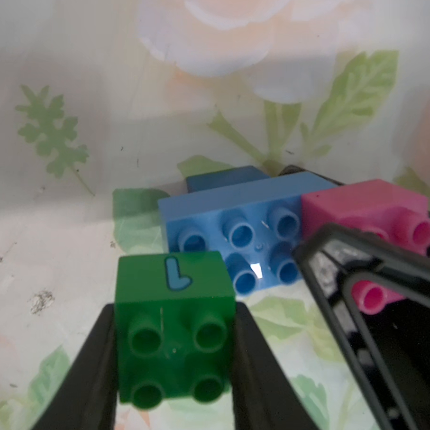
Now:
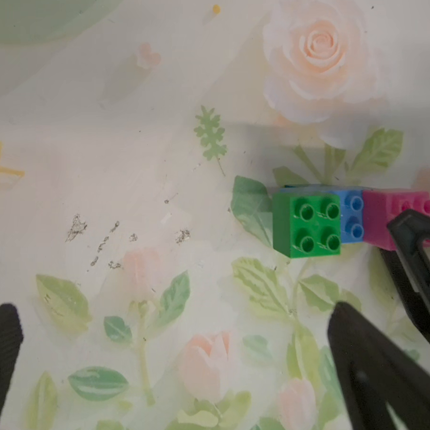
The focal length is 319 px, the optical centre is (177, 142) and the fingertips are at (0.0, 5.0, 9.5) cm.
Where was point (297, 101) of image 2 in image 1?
[206, 38]
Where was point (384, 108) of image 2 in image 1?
[364, 16]
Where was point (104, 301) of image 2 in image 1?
out of view
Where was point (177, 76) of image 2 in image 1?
out of view
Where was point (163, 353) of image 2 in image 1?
out of view
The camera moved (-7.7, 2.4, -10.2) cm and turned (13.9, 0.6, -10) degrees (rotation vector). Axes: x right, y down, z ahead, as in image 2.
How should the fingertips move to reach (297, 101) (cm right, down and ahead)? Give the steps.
In image 1: (206, 38)
Lens distortion: small
Corrected for the turn = (206, 38) rotated by (-13.9, -0.6, 10) degrees = (212, 124)
Disparity in x = 212 - 297 = -85 px
Pixels from centre = 212 - 177 = 35 px
Depth = (focal length * move right - pixels from centre * move ahead) / disparity = (319 * (-7.7) - 35 * (-10.2)) / (-85) = (-2456.3 - (-357)) / (-85) = -2099.3 / (-85) = 24.7 cm
Right of the camera: about 9.3 cm
Down from the camera: about -3.0 cm
From the fingertips = (right, down, depth) - fingertips = (9.3, -3.0, 24.7) - (0.0, 5.0, 9.5) = (9.3, -8.0, 15.2) cm
Is that point where the fingertips would close? no
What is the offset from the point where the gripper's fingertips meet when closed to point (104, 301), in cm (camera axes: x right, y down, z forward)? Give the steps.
In image 1: out of view, so can't triangulate
Depth by eye: about 20.8 cm
Right of the camera: about -4.8 cm
Down from the camera: about 9.7 cm
From the fingertips = (right, down, depth) - fingertips = (-4.8, 9.7, 20.8) - (0.0, 5.0, 9.5) = (-4.8, 4.7, 11.3) cm
Is that point where the fingertips would close? no
